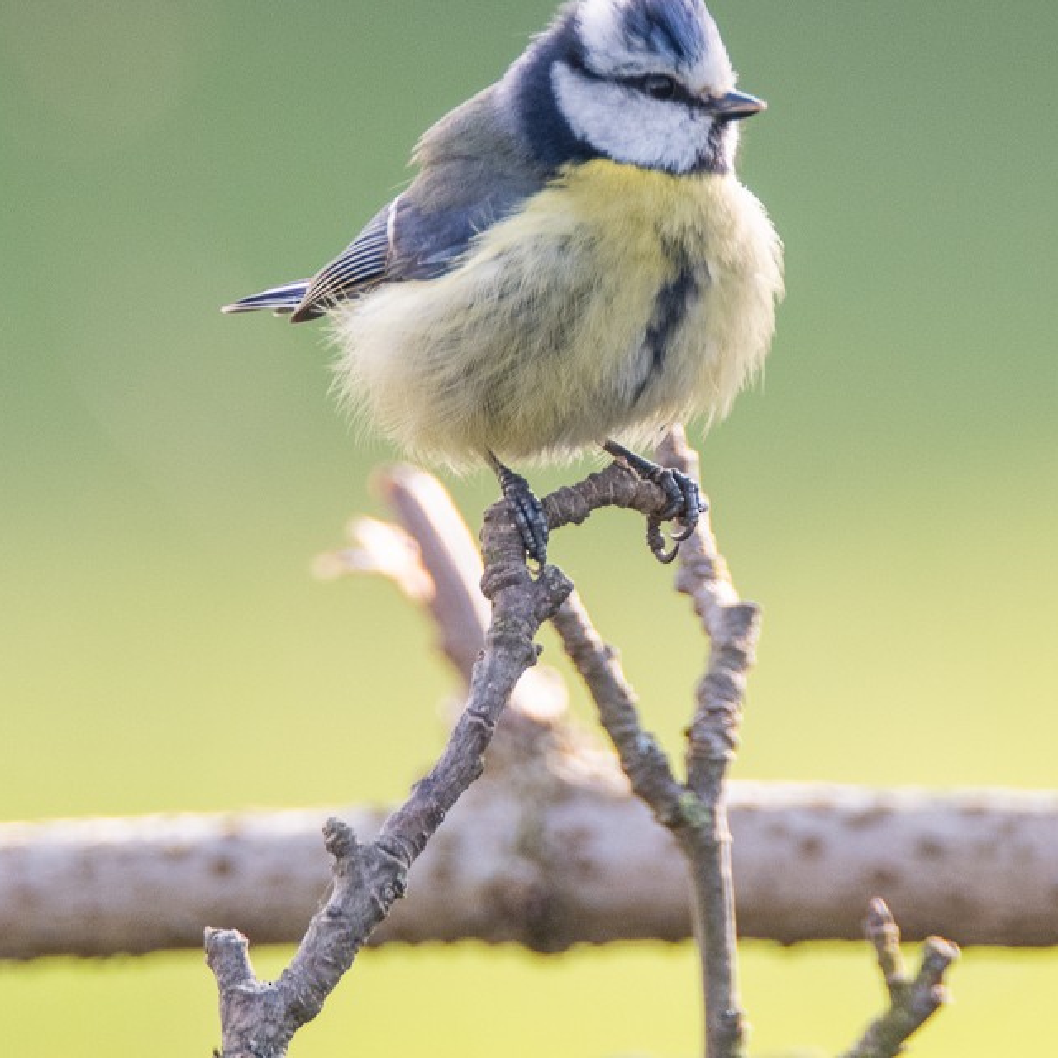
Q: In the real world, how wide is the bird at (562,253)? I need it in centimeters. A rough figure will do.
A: 5
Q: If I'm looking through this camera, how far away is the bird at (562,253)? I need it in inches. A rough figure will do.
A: 18
